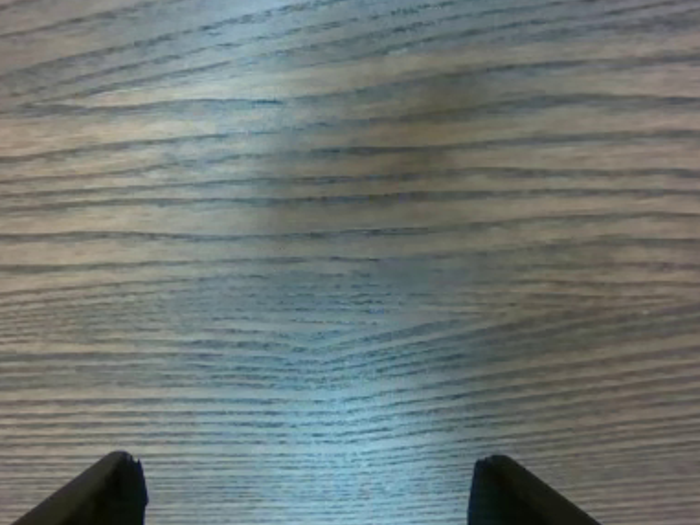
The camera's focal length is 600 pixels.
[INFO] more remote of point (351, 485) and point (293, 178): Point (351, 485)
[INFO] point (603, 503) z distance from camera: 18.9cm
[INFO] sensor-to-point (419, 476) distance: 18.7cm
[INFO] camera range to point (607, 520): 19.1cm
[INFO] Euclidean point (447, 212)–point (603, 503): 10.7cm
